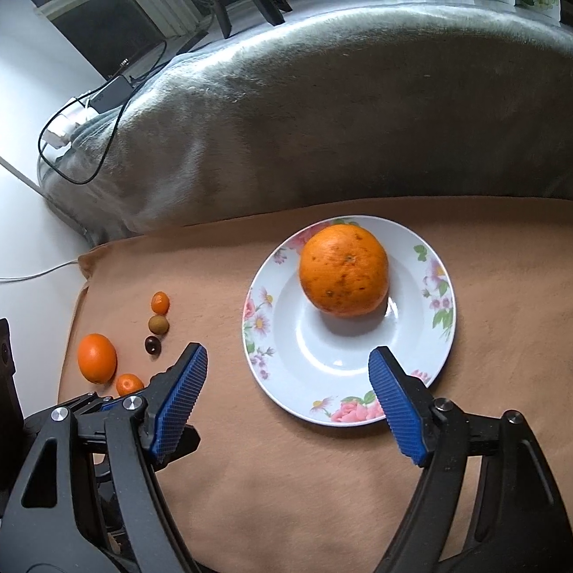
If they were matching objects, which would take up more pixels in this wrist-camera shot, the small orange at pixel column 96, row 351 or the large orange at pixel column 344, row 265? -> The large orange
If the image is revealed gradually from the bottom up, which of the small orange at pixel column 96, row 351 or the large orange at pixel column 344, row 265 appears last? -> The large orange
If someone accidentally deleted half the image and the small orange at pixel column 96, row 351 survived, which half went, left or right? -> Right
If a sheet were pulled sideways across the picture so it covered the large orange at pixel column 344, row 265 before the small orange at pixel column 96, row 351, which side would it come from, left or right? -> Right
